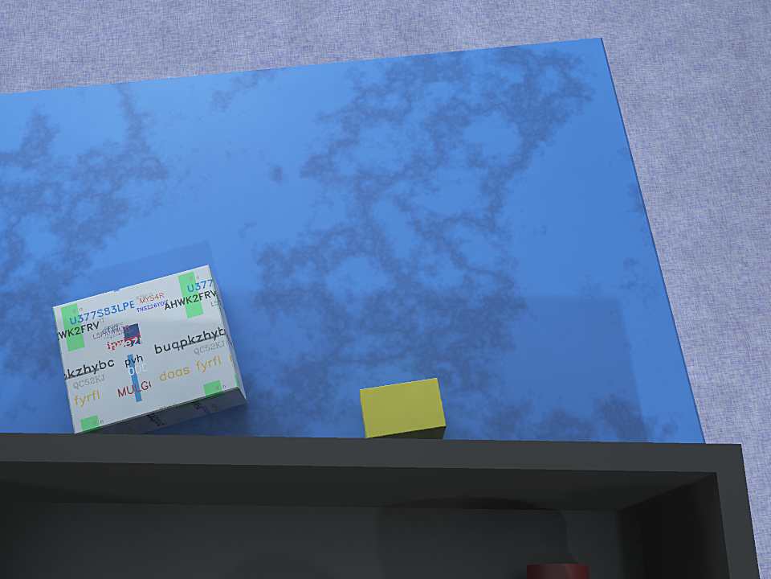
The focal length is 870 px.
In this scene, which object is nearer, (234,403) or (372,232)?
(234,403)

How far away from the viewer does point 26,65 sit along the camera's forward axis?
4.929 ft

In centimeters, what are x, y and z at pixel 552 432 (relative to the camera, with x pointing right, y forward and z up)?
(9.3, 48.7, -8.0)

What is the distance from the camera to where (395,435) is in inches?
17.99

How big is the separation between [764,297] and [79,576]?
3.836 feet

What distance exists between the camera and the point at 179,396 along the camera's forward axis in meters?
0.461

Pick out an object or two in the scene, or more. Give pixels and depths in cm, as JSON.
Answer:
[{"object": "box", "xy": [148, 355], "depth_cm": 46.9}]

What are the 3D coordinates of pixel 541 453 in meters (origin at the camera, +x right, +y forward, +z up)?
(0.065, 0.362, -0.068)

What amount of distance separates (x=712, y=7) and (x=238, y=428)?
54.48 inches

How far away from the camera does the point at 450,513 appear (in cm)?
46.7

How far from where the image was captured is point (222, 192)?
54.3 cm

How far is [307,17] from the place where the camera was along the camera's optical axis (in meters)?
1.543

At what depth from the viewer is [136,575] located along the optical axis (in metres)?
0.455

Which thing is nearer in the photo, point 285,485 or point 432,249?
point 285,485

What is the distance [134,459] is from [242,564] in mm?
125

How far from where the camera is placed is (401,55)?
1.513m

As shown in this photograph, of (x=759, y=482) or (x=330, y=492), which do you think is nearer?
(x=330, y=492)

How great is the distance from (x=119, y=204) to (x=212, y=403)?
0.491ft
